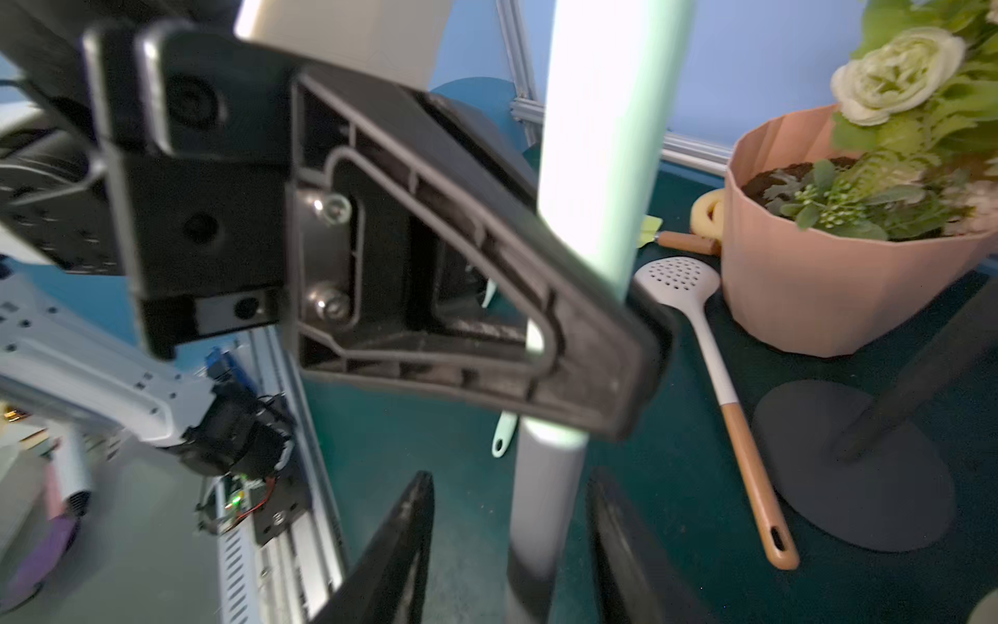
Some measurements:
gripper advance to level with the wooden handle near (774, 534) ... 0.121 meters.
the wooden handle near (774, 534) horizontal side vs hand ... Right.
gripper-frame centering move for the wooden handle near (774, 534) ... Right 0.234 meters, down 0.220 meters.
